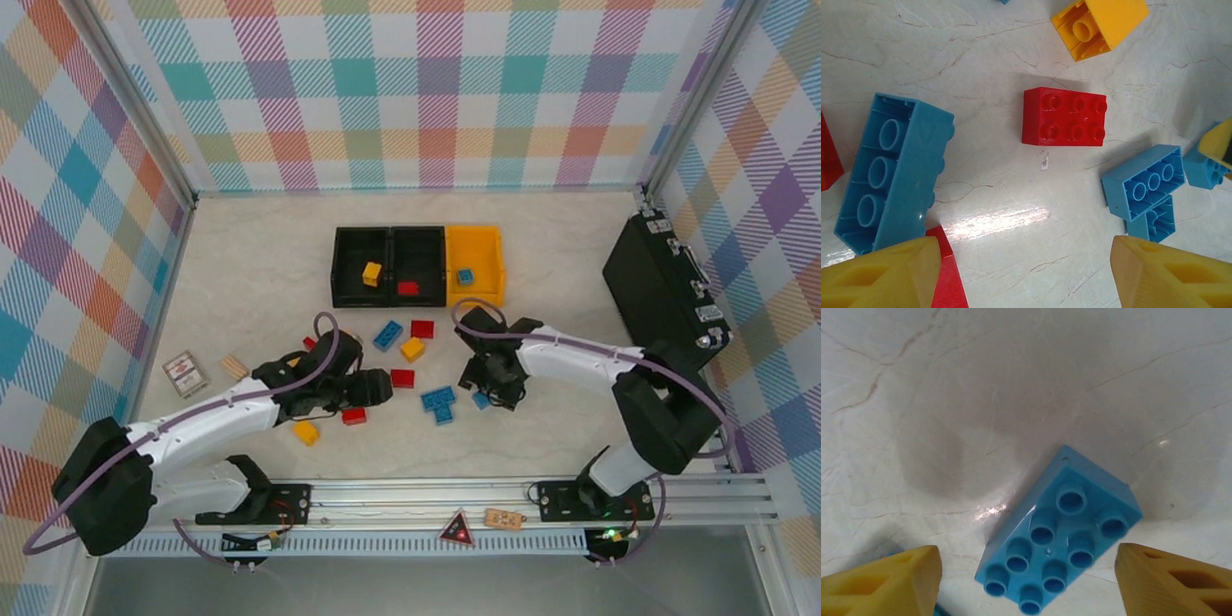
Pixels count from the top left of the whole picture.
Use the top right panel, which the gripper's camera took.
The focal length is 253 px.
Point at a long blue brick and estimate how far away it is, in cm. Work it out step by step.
Position in the image: (892, 173)
Opposite edges: (853, 167), (934, 191)
Apparent size = √((934 - 853)² + (191 - 167)²) = 84 px
Physical size ≈ 3.6 cm
Depth = focal length · physical size / apparent size = 253 · 3.6 / 84 = 10.8 cm
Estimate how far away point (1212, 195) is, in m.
0.260
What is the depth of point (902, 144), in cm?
10.0
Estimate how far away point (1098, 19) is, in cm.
13.0
